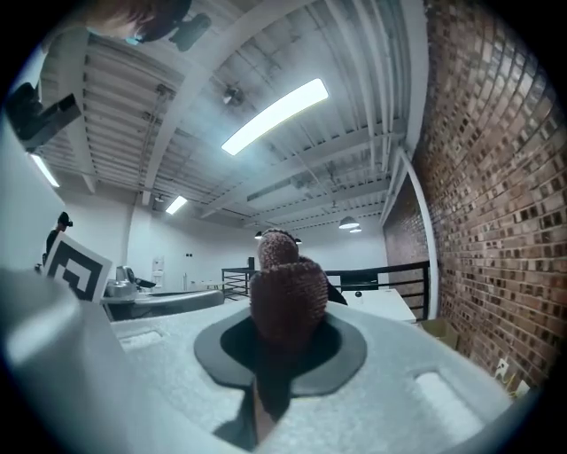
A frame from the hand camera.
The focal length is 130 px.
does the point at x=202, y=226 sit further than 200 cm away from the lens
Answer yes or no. Yes
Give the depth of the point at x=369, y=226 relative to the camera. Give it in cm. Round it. Looks like 603 cm.
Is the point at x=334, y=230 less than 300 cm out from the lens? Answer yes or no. No
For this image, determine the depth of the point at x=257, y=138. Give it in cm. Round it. It's roughly 122 cm from the lens.
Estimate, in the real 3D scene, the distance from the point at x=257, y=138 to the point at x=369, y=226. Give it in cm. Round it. It's about 665 cm.
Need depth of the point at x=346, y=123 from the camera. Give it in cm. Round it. That's 159 cm.
